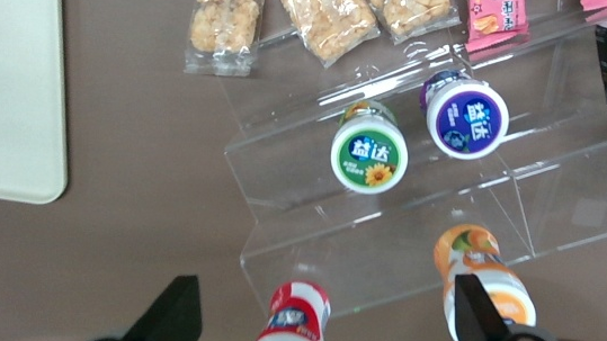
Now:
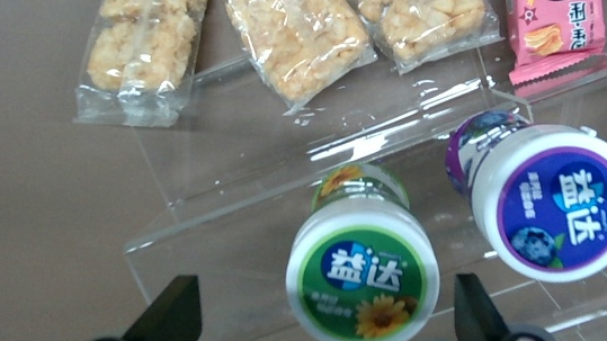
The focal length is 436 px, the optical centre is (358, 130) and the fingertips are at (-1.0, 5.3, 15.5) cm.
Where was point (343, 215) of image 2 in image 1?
[359, 123]
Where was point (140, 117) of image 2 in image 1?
[226, 70]
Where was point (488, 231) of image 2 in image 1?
[431, 132]
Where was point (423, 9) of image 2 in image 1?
[410, 2]
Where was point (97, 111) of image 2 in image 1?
[198, 65]
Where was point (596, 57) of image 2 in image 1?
[521, 35]
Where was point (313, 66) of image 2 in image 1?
[339, 38]
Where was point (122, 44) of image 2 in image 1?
[212, 21]
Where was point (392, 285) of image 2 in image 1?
[383, 158]
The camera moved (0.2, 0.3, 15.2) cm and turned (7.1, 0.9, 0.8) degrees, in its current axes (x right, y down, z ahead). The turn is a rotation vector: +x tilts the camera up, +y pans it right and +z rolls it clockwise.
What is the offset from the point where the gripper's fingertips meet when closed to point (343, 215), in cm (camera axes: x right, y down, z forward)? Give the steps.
Match in image 1: (359, 123)
Lens distortion: small
Without the rotation = (359, 123) rotated by (-7.1, -0.9, -0.8) degrees = (352, 177)
Shift in y = 177 - 215 = -38 px
Pixels from centre = 177 - 130 = 47 px
Depth = (focal length × move down - pixels from centre × move ahead) / shift = (436 × 0.3 - 47 × 15.2) / (-38) = (130.8 - 714.4) / (-38) = -583.6 / (-38) = 15.4 cm
Right of the camera = (x - centre x) × depth / focal length = (343 - 358) × 15.4 / 436 = -0.5 cm
Down from the camera = (y - centre y) × depth / focal length = (215 - 130) × 15.4 / 436 = 3.0 cm
Offset = (right, down, depth) - fingertips = (-0.5, 3.0, 15.4) - (-1.0, 5.3, 15.5) = (0.5, -2.3, -0.1) cm
Between the fingers? no
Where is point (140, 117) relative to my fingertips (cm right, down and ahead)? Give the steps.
Match in image 1: (226, 70)
Lens distortion: small
Without the rotation = (226, 70) rotated by (-7.1, -0.9, -0.8) degrees = (219, 126)
Shift in x = 219 - 140 = 79 px
Pixels from centre = 219 - 358 = -139 px
Depth = (focal length × move right - pixels from centre × move ahead) / shift = (436 × 0.2 - (-139) × 15.2) / 79 = (87.2 - (-2112.8)) / 79 = 2200 / 79 = 27.8 cm
Right of the camera ≈ -14.1 cm
Down from the camera ≈ -0.8 cm
Offset = (right, down, depth) - fingertips = (-14.1, -0.8, 27.8) - (-1.0, 5.3, 15.5) = (-13.1, -6.1, 12.3) cm
Between the fingers? no
